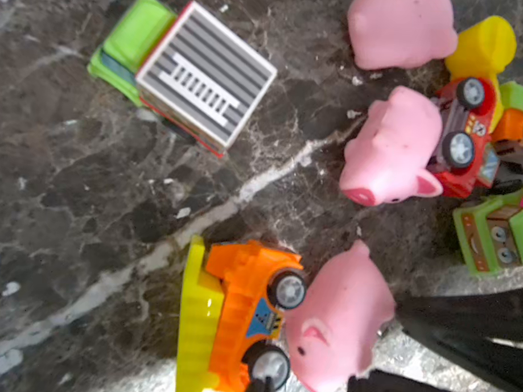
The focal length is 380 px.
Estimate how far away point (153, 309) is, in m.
0.133
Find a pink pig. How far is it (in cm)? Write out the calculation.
Pixel: (337, 321)
Edges: (297, 378), (381, 272)
Size in the image = sqrt((381 - 297)**2 + (378 - 272)**2) = 135 px
Actual size ~ 4.4 cm
Distance from the camera = focal length * actual size / size in the image = 380 * 4.4 / 135 = 12.4 cm
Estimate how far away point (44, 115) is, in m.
0.122
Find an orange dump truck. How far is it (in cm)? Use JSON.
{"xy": [229, 313], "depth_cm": 11.5}
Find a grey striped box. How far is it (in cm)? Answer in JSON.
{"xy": [189, 71], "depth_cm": 10.2}
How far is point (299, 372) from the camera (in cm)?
13.0
